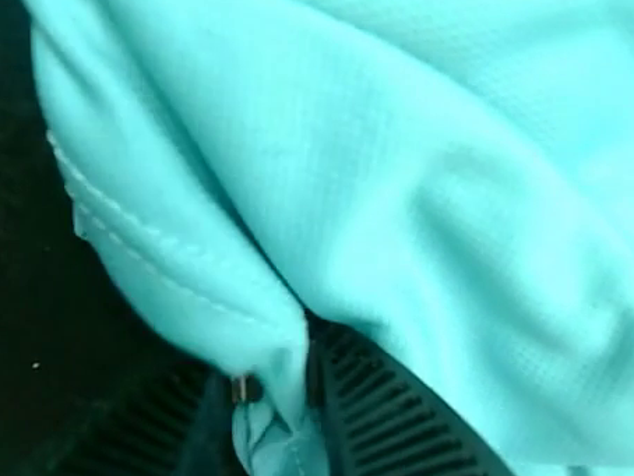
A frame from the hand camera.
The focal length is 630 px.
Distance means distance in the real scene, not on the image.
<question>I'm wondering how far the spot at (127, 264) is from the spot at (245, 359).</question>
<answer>1.0 inches</answer>
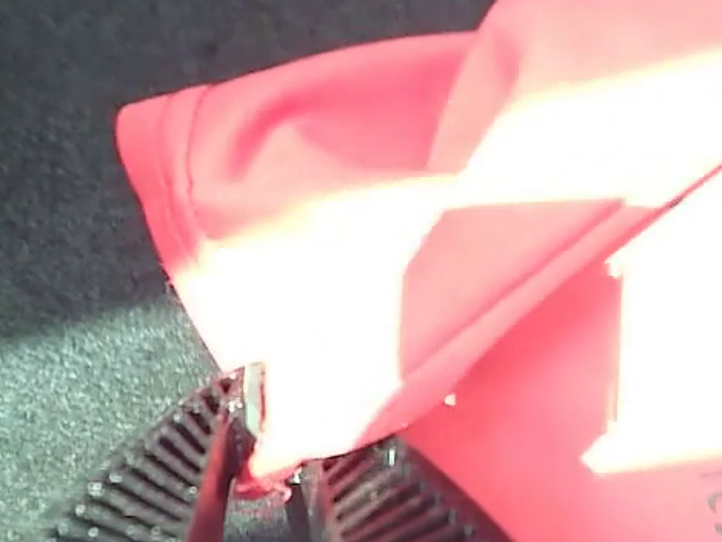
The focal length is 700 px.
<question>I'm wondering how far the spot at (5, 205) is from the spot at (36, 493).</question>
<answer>2.8 inches</answer>
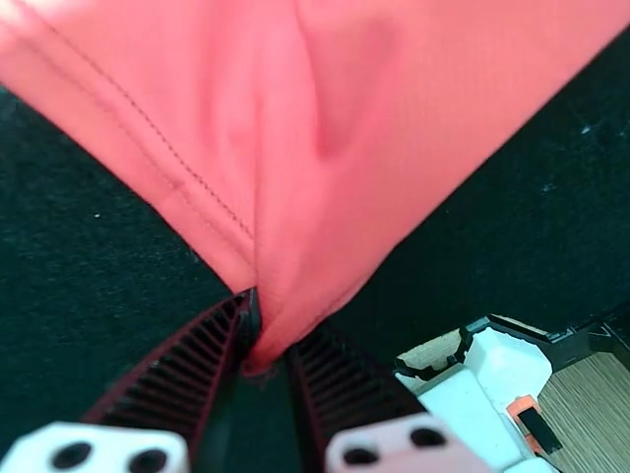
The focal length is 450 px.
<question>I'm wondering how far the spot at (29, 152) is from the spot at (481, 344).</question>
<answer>8.3 inches</answer>
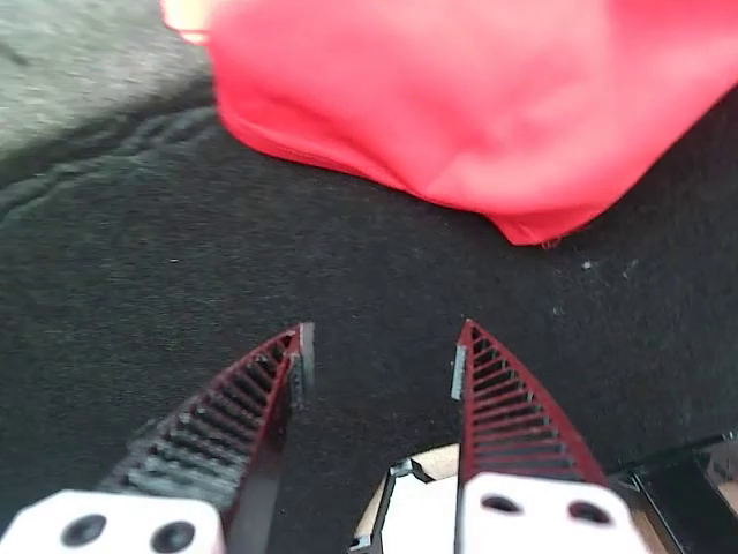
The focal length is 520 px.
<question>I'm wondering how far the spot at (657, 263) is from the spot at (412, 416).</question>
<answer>5.1 inches</answer>
